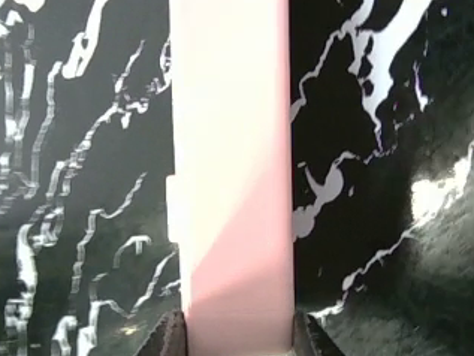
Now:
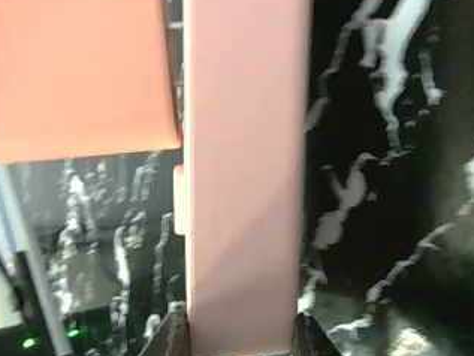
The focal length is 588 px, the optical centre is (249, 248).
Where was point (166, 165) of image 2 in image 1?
[96, 160]
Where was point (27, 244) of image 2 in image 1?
out of view
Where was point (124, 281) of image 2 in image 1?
[28, 283]
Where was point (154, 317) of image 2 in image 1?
[69, 319]
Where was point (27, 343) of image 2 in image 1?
out of view
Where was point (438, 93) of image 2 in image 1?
[425, 101]
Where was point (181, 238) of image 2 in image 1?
[112, 235]
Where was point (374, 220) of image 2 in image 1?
[347, 214]
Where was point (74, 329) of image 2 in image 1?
out of view
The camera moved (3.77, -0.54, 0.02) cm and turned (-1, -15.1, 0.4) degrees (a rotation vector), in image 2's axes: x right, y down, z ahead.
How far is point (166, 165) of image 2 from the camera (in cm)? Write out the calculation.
In image 1: (96, 160)
Lens distortion: small
With the camera's turn undone = (96, 160) rotated by (1, 15.1, -0.4) degrees = (253, 153)
Shift in x = 253 - 166 = 87 px
Pixels from centre = 253 - 249 = 4 px
Depth = (focal length * move right - pixels from centre * move ahead) / shift = (588 * 3.77 - 4 * 0.02) / 87 = (2216.76 - 0.08) / 87 = 2216.68 / 87 = 25.5 cm
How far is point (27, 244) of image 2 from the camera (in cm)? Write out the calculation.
In image 1: out of view, so can't triangulate
Depth by eye ≈ 56.5 cm
